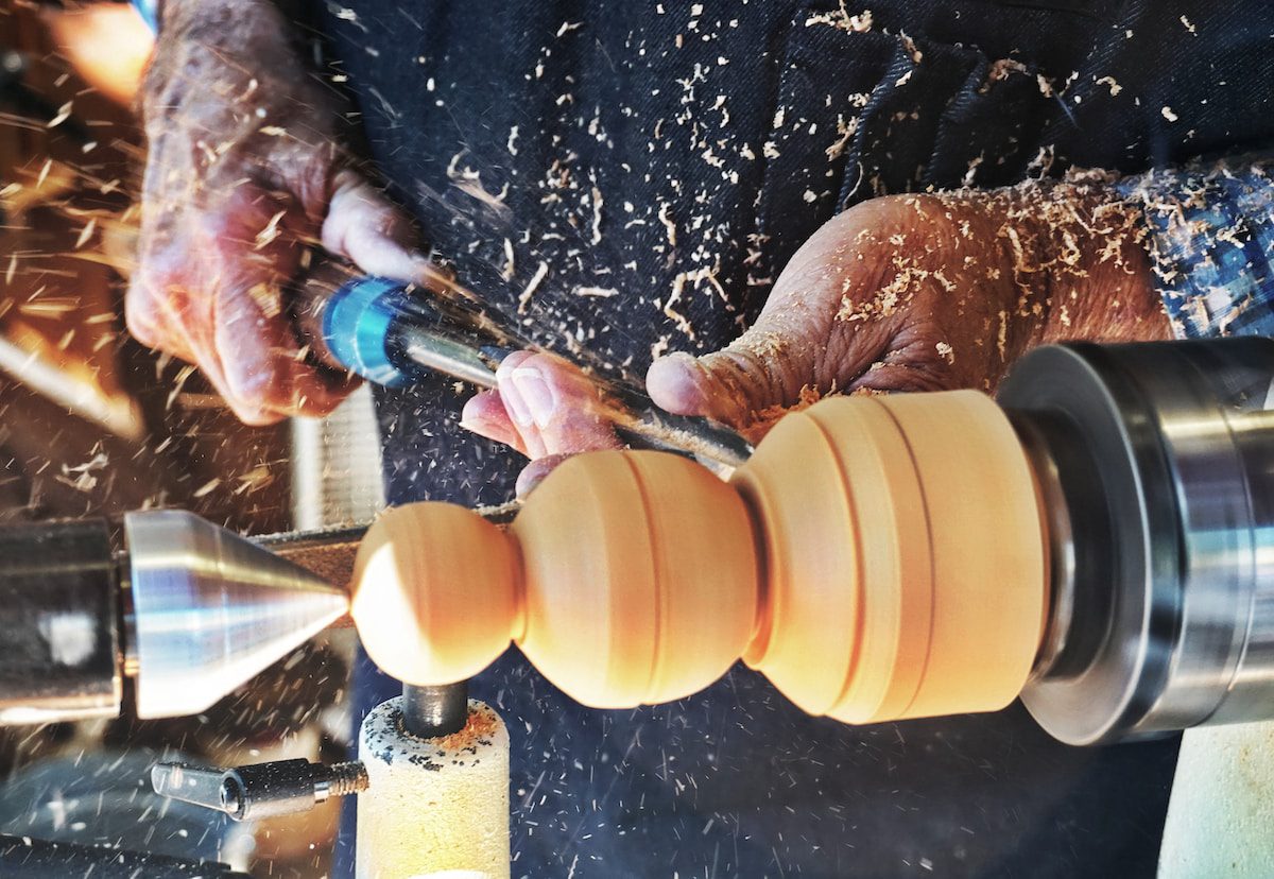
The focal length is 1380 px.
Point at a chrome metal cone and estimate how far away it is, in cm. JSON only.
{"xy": [210, 609], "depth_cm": 33.3}
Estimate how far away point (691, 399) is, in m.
0.496
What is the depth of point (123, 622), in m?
0.326
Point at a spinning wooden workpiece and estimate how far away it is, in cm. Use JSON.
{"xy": [740, 569], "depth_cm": 35.1}
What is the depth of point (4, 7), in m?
0.502
